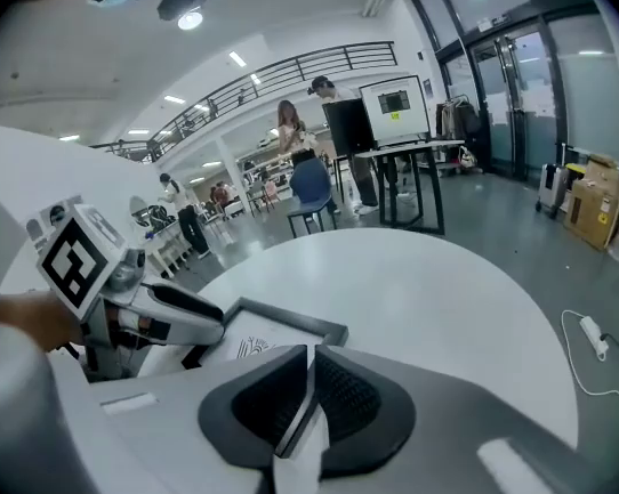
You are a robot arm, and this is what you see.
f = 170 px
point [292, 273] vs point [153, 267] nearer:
Point [292, 273].
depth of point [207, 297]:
29 cm.
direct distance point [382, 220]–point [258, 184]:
352 cm.
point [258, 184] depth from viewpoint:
425 cm.
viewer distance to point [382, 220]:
175 cm.
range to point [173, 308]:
14 cm.
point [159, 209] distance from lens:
251 cm.
